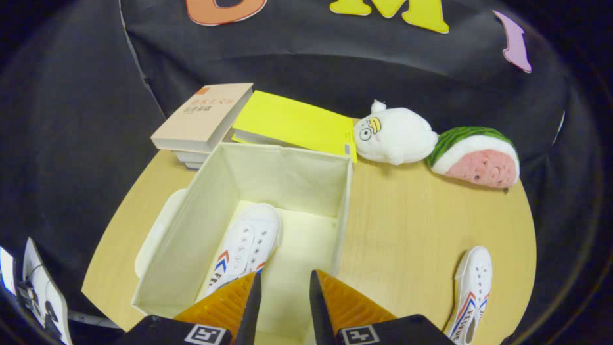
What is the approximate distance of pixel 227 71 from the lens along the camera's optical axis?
1.989 feet

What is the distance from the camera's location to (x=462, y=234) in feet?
1.128

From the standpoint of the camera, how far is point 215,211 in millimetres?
302

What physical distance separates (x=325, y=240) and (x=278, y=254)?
0.084m

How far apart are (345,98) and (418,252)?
1.805 feet

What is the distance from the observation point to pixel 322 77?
0.597 m

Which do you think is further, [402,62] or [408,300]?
[402,62]

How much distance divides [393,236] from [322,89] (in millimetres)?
534

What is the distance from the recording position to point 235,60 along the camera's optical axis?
0.570 metres

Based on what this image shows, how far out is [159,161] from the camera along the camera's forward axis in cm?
50.7

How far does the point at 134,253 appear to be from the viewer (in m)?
0.288

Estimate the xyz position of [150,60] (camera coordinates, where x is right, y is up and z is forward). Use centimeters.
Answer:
(-57.6, 52.1, 52.2)

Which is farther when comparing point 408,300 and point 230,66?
point 230,66

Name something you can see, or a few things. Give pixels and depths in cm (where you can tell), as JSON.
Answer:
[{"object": "round wooden table", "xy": [407, 222], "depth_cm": 37.3}, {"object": "cream fabric storage box", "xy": [203, 209], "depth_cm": 26.7}, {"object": "white plush toy", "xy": [393, 135], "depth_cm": 40.9}, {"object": "watermelon plush", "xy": [476, 156]}, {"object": "yellow book", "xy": [298, 123], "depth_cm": 44.8}]

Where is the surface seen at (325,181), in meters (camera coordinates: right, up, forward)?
(0.028, -0.015, 0.312)

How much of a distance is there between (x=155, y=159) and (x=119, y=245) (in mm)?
322

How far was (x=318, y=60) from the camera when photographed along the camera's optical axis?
1.808ft

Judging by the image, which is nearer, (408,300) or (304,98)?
(408,300)
